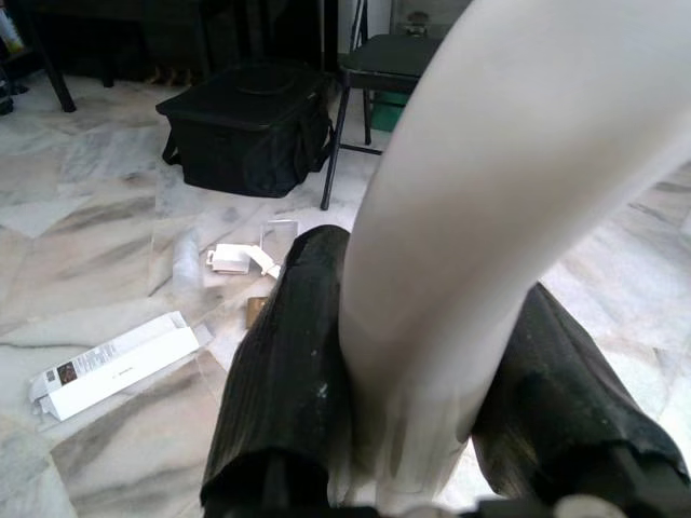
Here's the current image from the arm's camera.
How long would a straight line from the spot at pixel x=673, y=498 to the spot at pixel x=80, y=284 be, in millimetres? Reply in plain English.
Close to 1132 mm.
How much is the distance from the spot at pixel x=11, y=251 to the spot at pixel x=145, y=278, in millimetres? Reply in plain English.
They're about 364 mm apart.
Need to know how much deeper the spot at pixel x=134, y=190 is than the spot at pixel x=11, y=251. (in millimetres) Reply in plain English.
It's 200 mm farther away.
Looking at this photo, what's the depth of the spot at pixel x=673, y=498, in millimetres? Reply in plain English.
Depth: 60 mm.
